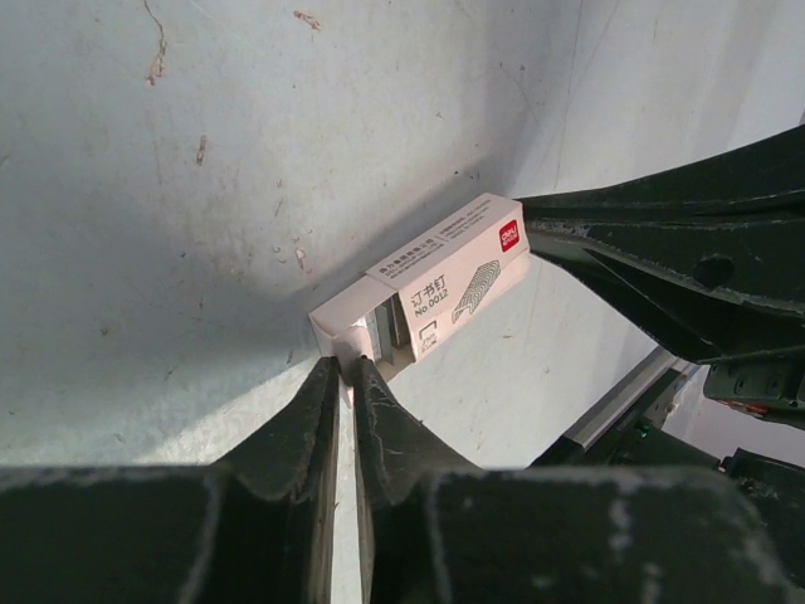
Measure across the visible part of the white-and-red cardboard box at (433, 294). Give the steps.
Real size ≈ 3.1 cm
Endpoints: (400, 249), (458, 328)
Apparent size = √((458 − 400)² + (328 − 249)²) = 98 px
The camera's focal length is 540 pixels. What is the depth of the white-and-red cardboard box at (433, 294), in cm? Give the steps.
Distance = focal length × real size ÷ apparent size = 540 × 3.1 ÷ 98 = 17.1 cm
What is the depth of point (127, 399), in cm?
12.1
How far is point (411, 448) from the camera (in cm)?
8.3
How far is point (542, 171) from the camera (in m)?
0.21
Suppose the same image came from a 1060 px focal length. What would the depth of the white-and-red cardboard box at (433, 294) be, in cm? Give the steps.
Distance = focal length × real size ÷ apparent size = 1060 × 3.1 ÷ 98 = 33.5 cm
